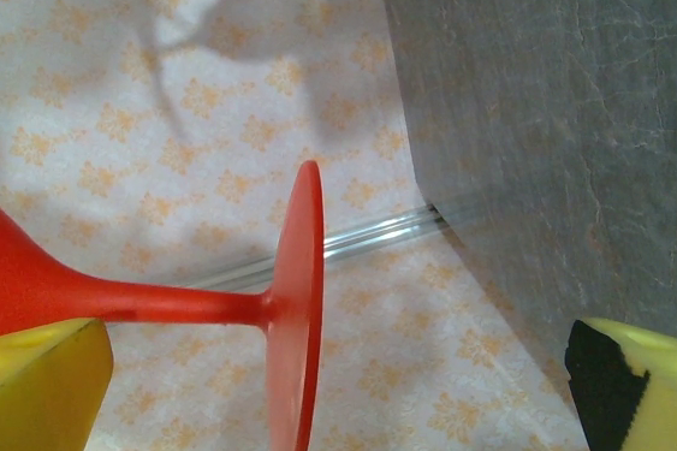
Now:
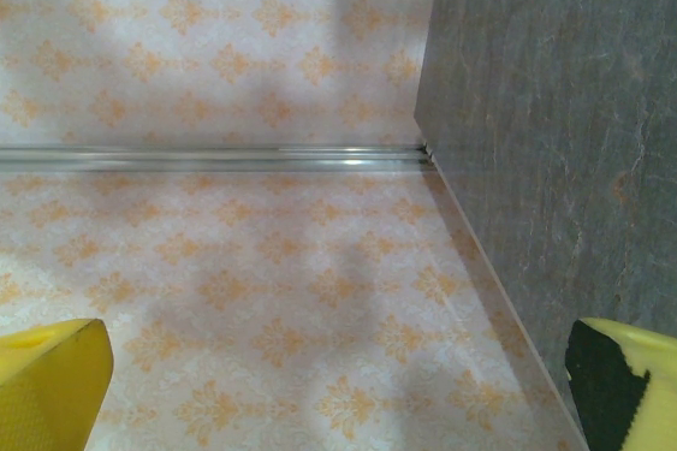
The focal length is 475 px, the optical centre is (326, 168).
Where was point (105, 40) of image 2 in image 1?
[117, 200]
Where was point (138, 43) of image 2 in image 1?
[147, 194]
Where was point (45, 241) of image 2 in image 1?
[106, 403]
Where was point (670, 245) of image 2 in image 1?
[651, 292]
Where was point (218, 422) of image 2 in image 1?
out of view
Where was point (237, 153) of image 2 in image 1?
[262, 263]
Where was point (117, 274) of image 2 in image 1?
[176, 420]
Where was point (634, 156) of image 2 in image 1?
[594, 210]
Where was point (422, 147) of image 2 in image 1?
[433, 207]
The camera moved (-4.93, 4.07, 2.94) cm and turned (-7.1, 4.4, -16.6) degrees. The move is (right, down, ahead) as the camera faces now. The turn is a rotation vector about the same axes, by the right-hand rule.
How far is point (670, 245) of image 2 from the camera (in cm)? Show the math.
Match in image 1: (651, 292)
Lens distortion: small
Without the rotation = (651, 292) rotated by (7.1, -4.4, 16.6) degrees = (554, 303)
Parallax in x = 554 - 670 = -116 px
Pixels from centre = 554 - 326 = 228 px
Depth = (focal length · move right - pixels from centre · move ahead) / parallax = (475 · (-4.93) - 228 · 2.94) / (-116) = (-2341.75 - 670.32) / (-116) = -3012.07 / (-116) = 26.0 cm
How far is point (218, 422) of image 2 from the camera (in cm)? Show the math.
Match in image 1: out of view, so can't triangulate
Estimated depth ≈ 40.8 cm
